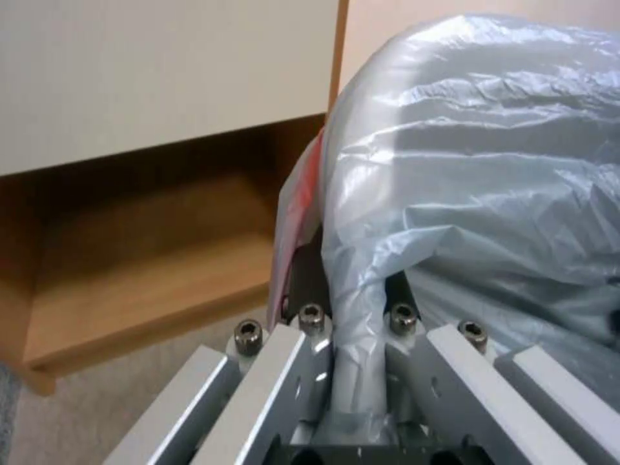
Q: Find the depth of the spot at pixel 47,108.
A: Approximately 0.213 metres
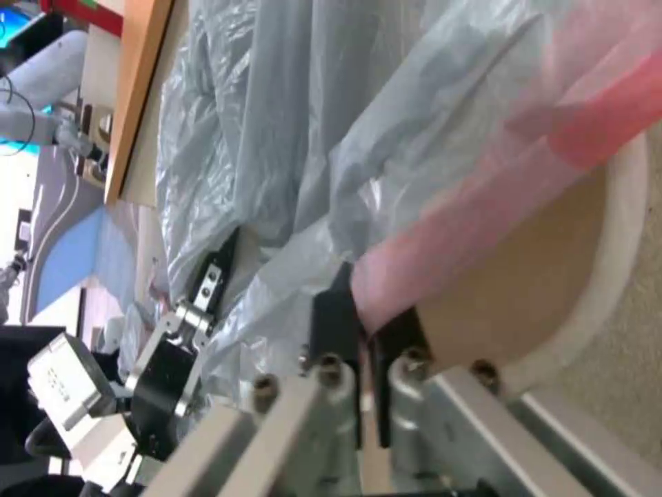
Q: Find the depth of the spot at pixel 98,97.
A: Approximately 1.014 metres
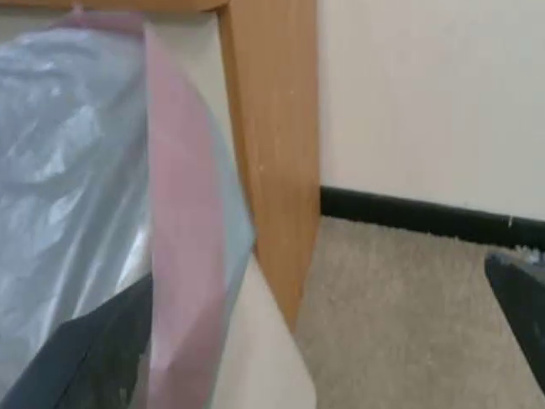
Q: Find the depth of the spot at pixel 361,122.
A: Approximately 0.743 metres
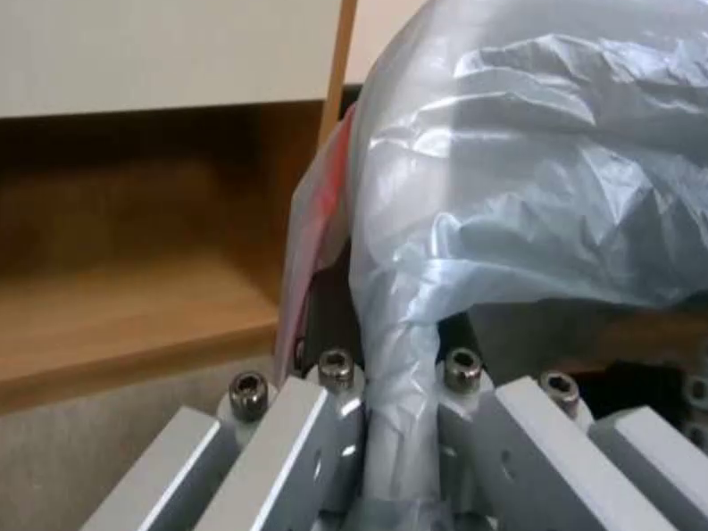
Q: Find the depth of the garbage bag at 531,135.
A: Approximately 0.138 metres
